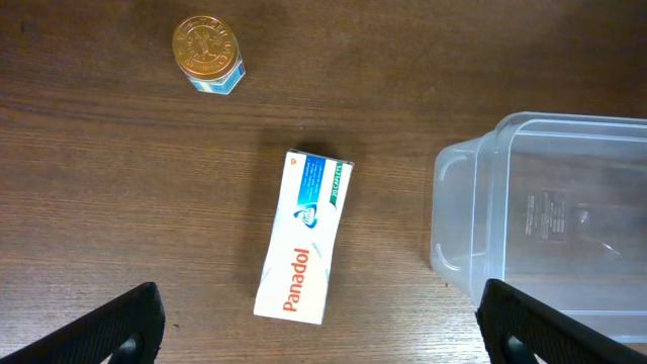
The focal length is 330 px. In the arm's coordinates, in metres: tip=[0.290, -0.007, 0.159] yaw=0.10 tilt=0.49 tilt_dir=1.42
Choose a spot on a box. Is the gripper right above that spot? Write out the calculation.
Box: at (306, 236)
Where the gripper would land: (297, 233)
Gap right in the image ≈ 0.007 m
Gap up in the image ≈ -0.002 m
Image right, in the arm's axes = (cos(yaw), sin(yaw)) = (cos(0.10), sin(0.10)) = (0.995, 0.100)
Image up, in the arm's axes = (-sin(yaw), cos(yaw)) = (-0.100, 0.995)
Move = gap right * image right + gap up * image up = 0.007 * (0.995, 0.100) + (-0.002) * (-0.100, 0.995) = (0.007, -0.001) m
New position = tip + move = (0.290, -0.007) + (0.007, -0.001) = (0.297, -0.008) m
Distance to move = sqrt(0.007^2 + (-0.001)^2) = 0.007 m
Lined up (within 0.02 m)? 0.007 < 0.02, so yes
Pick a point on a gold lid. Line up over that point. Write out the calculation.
Gold lid: at (207, 53)
Where the gripper would land: (297, 233)
Gap right in the image ≈ -0.059 m
Gap up in the image ≈ 0.117 m
Image right, in the arm's axes = (cos(yaw), sin(yaw)) = (cos(0.10), sin(0.10)) = (0.995, 0.100)
Image up, in the arm's axes = (-sin(yaw), cos(yaw)) = (-0.100, 0.995)
Move = gap right * image right + gap up * image up = -0.059 * (0.995, 0.100) + 0.117 * (-0.100, 0.995) = (-0.070, 0.111) m
New position = tip + move = (0.290, -0.007) + (-0.070, 0.111) = (0.220, 0.104) m
Distance to move = sqrt((-0.070)^2 + 0.111^2) = 0.131 m
Already lined up (within 0.02 m)? 0.131 >= 0.02, so no
